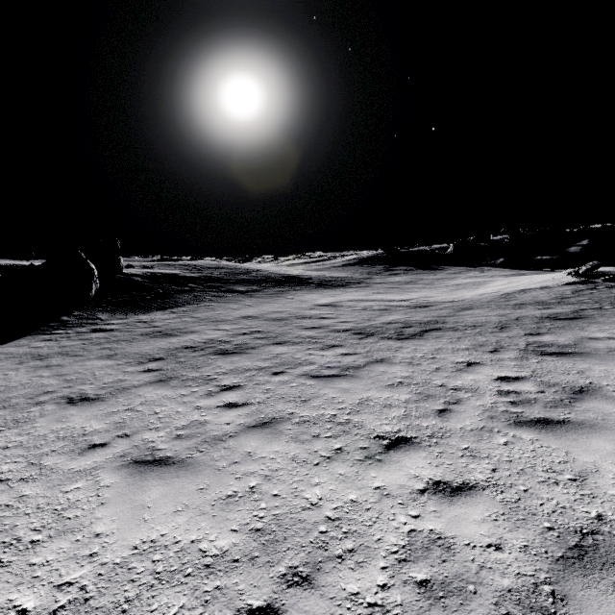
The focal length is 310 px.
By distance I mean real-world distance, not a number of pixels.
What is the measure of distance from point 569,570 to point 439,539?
955 millimetres

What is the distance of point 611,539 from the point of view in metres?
2.70

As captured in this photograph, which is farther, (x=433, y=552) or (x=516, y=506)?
(x=516, y=506)

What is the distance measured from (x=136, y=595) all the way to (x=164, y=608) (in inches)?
12.3

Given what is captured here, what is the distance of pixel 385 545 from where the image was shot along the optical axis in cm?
282

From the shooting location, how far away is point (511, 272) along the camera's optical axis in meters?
29.0

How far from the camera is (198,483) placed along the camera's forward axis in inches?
154

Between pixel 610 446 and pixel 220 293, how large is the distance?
70.6 ft

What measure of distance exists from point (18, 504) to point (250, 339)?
27.0 ft

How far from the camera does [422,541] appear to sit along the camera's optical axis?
2.83m

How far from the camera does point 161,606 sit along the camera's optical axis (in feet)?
7.93

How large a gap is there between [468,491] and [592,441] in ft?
7.28

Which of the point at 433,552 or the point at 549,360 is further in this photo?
the point at 549,360

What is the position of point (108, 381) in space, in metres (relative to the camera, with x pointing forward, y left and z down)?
(8.23, 5.34, 1.99)

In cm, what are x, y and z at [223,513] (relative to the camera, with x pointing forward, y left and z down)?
(336, 92, 225)

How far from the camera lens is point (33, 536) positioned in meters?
3.22

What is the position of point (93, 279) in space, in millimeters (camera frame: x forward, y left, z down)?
(20234, 14069, -1865)

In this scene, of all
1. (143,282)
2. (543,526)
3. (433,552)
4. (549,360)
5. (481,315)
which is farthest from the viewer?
(143,282)

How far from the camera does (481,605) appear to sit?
2252mm

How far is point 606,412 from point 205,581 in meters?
6.11

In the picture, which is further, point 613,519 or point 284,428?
point 284,428

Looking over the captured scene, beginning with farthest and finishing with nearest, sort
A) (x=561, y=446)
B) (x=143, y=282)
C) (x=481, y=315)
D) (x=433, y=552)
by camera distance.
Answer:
(x=143, y=282)
(x=481, y=315)
(x=561, y=446)
(x=433, y=552)

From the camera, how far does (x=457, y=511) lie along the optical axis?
3141 millimetres
